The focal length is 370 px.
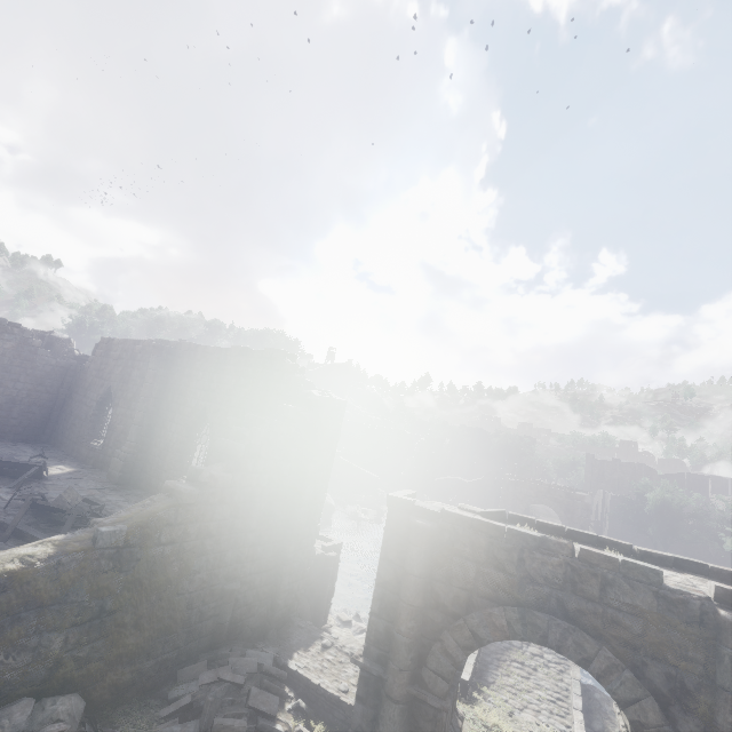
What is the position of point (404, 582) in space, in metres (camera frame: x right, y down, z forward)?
(0.88, 5.01, 8.45)

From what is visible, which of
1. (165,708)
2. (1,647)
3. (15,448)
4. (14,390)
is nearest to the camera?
(1,647)

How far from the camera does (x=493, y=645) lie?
53.9ft

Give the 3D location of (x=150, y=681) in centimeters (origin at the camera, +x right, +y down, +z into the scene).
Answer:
(-481, 703, 816)

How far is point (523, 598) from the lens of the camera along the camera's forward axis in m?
7.60

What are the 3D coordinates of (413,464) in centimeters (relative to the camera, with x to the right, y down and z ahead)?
(539, 1123, 4153)

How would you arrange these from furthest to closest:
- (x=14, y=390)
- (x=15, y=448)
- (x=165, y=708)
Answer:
1. (x=14, y=390)
2. (x=15, y=448)
3. (x=165, y=708)

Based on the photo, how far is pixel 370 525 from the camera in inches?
1383

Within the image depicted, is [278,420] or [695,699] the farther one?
[278,420]

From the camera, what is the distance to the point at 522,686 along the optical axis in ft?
47.7

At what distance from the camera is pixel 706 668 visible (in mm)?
6316

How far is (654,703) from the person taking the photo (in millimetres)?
6391

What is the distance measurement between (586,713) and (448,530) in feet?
42.1

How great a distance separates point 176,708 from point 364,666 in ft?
13.2

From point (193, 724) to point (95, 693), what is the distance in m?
2.03

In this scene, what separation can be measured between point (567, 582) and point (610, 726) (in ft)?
38.7

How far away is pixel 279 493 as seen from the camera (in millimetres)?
11312

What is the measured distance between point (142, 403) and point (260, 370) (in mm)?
7010

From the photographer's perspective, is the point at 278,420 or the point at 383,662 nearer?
the point at 383,662

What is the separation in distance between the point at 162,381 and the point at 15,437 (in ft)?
37.9

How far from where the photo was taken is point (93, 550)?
23.4ft

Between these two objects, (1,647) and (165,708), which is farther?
(165,708)

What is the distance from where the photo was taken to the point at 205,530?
9.23m
